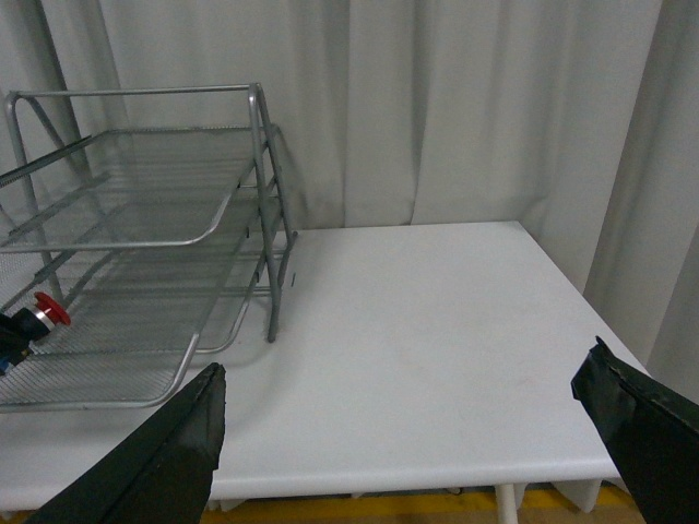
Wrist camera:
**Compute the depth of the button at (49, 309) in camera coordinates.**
Roughly 37.9 centimetres

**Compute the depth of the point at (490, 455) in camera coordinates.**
Roughly 37.3 centimetres

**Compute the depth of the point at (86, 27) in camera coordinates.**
Roughly 56.3 centimetres

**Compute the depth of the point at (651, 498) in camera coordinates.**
Roughly 8.0 centimetres

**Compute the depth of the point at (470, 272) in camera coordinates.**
Roughly 63.2 centimetres

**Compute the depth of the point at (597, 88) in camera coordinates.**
Roughly 60.4 centimetres

